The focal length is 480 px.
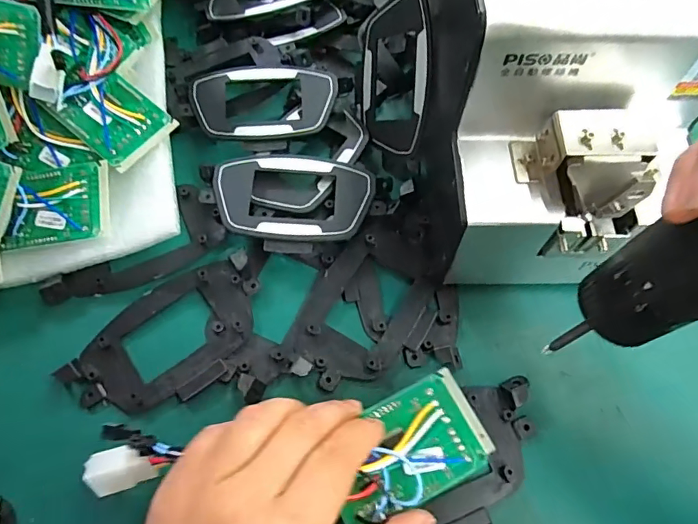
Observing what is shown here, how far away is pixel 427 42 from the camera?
300 mm

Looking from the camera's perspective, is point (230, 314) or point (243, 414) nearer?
point (243, 414)

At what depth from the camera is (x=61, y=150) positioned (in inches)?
12.37

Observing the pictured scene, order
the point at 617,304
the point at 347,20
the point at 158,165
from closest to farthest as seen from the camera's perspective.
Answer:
the point at 617,304 → the point at 158,165 → the point at 347,20

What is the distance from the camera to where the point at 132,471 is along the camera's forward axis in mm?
231

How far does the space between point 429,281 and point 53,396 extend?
0.231 metres

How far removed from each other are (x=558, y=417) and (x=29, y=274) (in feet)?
1.063

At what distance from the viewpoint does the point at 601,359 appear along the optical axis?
279 millimetres

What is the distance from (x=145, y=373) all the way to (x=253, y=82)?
8.53 inches

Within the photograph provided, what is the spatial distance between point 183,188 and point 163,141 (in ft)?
0.108

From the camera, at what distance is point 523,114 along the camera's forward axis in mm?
245

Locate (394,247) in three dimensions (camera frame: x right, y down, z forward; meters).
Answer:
(0.029, -0.009, 0.309)

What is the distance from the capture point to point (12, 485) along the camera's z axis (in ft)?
0.838

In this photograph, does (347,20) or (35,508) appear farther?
(347,20)

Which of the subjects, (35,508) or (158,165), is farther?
(158,165)

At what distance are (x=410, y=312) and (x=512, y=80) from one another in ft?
0.460

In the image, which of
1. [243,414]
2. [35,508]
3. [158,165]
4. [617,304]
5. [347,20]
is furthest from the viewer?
[347,20]

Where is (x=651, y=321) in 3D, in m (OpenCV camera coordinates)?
(0.104, 0.020, 0.166)

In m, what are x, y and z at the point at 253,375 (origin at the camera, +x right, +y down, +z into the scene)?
(-0.054, 0.065, 0.274)

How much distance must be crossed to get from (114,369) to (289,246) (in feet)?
0.408

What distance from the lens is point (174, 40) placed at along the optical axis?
40.3 centimetres

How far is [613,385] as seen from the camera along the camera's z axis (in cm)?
27.6

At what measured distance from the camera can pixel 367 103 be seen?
34.7cm
